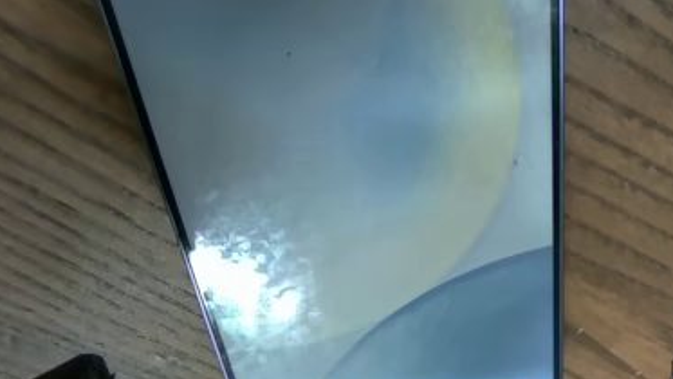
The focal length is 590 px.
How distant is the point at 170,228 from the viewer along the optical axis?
124 millimetres

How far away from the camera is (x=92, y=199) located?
121 mm

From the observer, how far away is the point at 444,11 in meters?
0.097

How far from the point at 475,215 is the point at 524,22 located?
38 mm

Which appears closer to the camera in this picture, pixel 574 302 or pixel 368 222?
pixel 368 222

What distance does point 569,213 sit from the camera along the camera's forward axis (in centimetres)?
12.5

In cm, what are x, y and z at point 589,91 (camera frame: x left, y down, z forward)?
(-5.1, -2.0, 11.3)

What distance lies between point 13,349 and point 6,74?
2.47 inches

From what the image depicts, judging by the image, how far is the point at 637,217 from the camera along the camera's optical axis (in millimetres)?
126

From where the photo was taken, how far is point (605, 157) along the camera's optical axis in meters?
0.119

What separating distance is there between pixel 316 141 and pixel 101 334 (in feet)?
0.226

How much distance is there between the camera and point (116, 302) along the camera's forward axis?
0.132 meters

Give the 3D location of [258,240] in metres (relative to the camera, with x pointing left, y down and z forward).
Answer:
(0.015, 0.010, 0.116)

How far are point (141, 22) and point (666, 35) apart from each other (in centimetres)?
9.7

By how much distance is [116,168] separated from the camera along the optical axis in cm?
11.8

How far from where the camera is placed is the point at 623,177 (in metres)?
0.121

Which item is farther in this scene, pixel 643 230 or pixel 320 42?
pixel 643 230

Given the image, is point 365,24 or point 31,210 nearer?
point 365,24

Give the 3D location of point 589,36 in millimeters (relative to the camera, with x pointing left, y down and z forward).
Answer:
(-49, -30, 108)

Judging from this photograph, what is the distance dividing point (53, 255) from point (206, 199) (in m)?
0.038

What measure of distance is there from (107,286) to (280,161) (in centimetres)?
5.0
